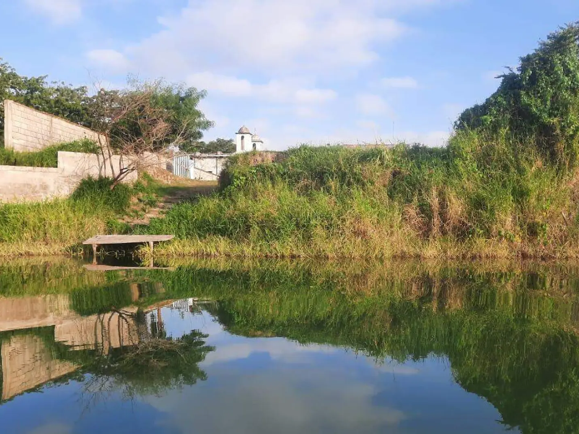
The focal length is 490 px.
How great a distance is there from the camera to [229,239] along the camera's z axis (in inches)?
459

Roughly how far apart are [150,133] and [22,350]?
13.1 metres

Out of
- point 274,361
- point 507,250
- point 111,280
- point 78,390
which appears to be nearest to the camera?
point 78,390

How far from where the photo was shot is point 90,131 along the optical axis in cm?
1775

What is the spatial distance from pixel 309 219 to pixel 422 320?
6128 millimetres

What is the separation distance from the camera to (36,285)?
7.87m

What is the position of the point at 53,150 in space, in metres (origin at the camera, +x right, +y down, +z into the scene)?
(-7.15, -2.03, 14.99)

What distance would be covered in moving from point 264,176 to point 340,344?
10.1 meters

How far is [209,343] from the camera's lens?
491 centimetres

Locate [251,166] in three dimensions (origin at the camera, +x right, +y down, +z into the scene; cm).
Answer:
(-118, -154, 1501)

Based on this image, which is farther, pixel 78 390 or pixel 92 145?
pixel 92 145

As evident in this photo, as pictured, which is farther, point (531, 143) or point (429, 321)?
point (531, 143)

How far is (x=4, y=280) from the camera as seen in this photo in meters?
8.31

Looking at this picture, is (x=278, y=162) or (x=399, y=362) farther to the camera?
(x=278, y=162)

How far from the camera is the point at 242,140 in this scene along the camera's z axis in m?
40.7

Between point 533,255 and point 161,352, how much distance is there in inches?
338

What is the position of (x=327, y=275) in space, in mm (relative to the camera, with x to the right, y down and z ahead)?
(678, 1049, 8752)

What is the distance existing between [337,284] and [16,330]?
4489 mm

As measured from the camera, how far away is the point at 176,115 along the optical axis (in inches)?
940

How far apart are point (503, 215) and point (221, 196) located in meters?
7.90

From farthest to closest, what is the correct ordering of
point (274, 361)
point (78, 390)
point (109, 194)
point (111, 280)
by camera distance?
1. point (109, 194)
2. point (111, 280)
3. point (274, 361)
4. point (78, 390)

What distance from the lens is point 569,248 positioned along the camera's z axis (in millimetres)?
10158

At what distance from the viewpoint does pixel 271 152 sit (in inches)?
632
